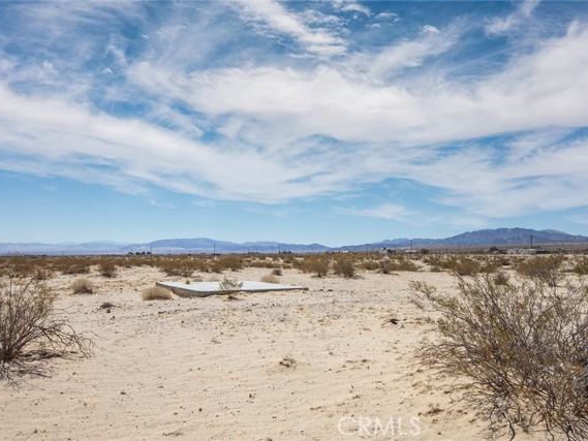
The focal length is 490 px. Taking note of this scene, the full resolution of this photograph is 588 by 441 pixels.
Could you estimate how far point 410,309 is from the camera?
12.9 meters

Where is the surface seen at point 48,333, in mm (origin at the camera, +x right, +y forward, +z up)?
(-3999, 8123, -1837)

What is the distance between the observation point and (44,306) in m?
8.04

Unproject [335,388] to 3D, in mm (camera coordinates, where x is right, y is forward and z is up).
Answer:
(526, 6238, -2138)

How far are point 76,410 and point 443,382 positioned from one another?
14.1ft

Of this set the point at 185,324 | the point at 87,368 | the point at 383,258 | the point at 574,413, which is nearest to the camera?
the point at 574,413

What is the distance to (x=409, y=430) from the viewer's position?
480 centimetres

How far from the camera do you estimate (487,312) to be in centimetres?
526

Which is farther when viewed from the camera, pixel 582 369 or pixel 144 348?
pixel 144 348

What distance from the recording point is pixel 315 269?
27.6 meters

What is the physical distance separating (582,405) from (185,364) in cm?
543

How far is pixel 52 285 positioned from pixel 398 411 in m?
21.1

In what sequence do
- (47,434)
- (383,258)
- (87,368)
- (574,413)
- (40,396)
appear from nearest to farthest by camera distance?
(574,413) < (47,434) < (40,396) < (87,368) < (383,258)

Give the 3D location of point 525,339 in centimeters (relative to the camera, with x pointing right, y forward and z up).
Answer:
(226, 475, -116)

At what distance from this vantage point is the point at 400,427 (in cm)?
489

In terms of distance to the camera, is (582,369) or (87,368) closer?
(582,369)

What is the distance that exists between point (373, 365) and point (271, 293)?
9922 millimetres

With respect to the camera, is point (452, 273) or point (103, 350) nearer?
point (452, 273)

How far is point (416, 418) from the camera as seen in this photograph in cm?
502

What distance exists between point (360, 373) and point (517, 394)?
245cm

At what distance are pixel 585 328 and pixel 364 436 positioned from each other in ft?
7.81

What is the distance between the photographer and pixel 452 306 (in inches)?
217

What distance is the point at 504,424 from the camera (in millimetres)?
4527
